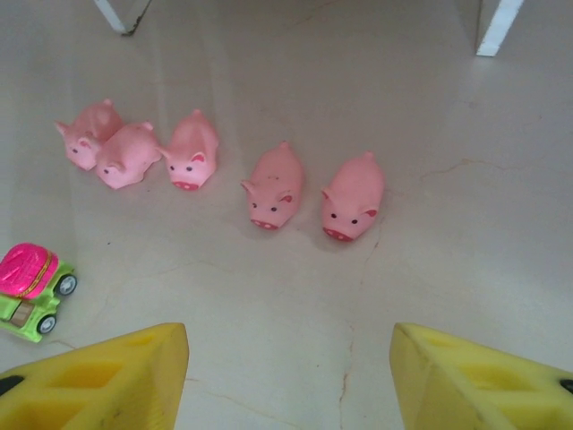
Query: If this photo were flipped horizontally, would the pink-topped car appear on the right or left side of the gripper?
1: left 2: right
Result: 2
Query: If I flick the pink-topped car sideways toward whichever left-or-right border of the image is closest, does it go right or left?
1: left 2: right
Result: 1
